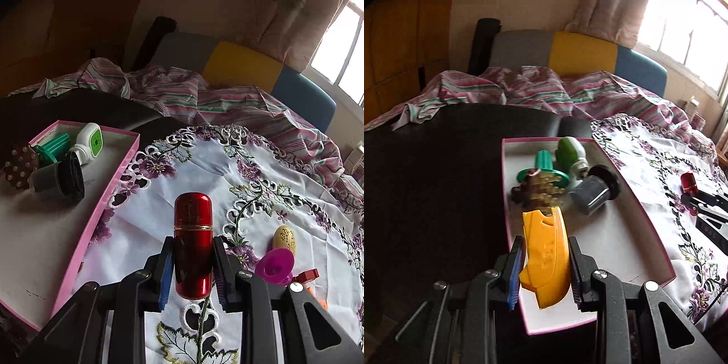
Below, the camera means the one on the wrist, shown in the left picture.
The striped blanket seen at (196,98) or the tray seen at (96,221): which one is farther away from the camera?

striped blanket

I'm curious how wide the red capsule-shaped case seen at (194,241) is. [meters] Number only.

0.025

Judging from the image, how far is the tray seen at (96,221) from the red capsule-shaped case seen at (194,241)? [meters] Number only.

0.115

What's the z-distance of the magenta funnel seen at (275,265) from the camera? [meters] Number only.

0.190

Which one is more distant from the lens: the red capsule-shaped case seen at (194,241) or the embroidered tablecloth seen at (146,224)?

embroidered tablecloth

